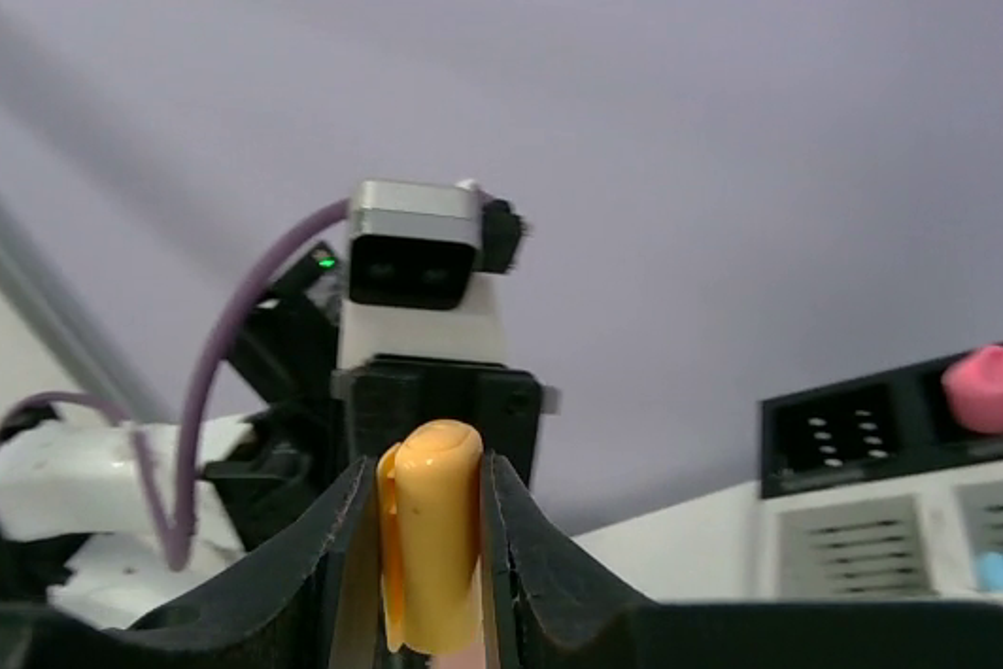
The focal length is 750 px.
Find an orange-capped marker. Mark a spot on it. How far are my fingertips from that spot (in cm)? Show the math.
Where the fingertips would meet: at (432, 472), depth ≈ 14.9 cm
Orange-capped marker: at (427, 475), depth ≈ 12.6 cm
Ahead = object depth − fingertip depth = 12.6 − 14.9 = -2.3 cm
Right of the fingertips ≈ 0.0 cm
Down from the fingertips ≈ -0.3 cm
Total distance = √(ahead² + right² + down²) = √((-2.3)² + 0.0² + (-0.3)²) = 2.3 cm
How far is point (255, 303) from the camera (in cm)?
31.7
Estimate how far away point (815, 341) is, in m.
0.63
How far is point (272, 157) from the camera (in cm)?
63.0
